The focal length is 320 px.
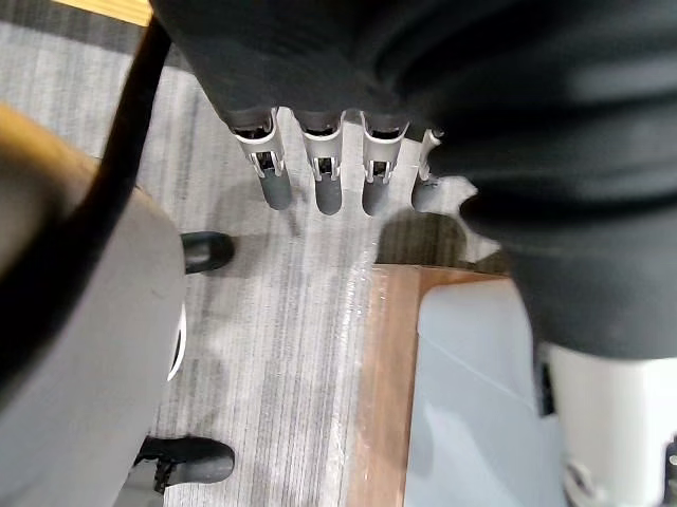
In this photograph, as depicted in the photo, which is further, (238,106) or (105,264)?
(105,264)

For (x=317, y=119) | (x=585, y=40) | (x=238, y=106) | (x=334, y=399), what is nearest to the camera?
(x=585, y=40)

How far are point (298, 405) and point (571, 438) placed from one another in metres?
0.570

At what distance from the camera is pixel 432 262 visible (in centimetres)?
64.1

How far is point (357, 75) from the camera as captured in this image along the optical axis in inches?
2.68

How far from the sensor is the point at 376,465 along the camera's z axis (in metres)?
0.587

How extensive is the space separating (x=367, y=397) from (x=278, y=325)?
0.730 feet

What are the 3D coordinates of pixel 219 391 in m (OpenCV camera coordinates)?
(-0.218, 0.217, 0.538)

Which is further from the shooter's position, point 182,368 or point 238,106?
point 182,368

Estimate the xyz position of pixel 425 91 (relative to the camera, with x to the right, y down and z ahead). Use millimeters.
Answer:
(14, -31, 59)

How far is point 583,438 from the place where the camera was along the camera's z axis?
65 mm

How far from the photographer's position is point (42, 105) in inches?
18.47

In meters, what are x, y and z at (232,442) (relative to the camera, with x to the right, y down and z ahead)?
(-0.200, 0.307, 0.546)

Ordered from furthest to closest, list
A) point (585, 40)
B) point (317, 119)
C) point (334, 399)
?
point (334, 399) > point (317, 119) > point (585, 40)

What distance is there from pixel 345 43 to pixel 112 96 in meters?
0.603

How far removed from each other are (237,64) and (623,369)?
0.097 meters

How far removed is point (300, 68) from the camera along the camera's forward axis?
70 mm

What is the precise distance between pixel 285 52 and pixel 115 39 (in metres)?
0.630

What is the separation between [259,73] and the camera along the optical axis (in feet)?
0.242

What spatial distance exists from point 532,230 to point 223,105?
85 mm

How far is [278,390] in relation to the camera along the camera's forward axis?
565 millimetres

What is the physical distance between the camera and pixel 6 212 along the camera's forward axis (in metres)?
0.096
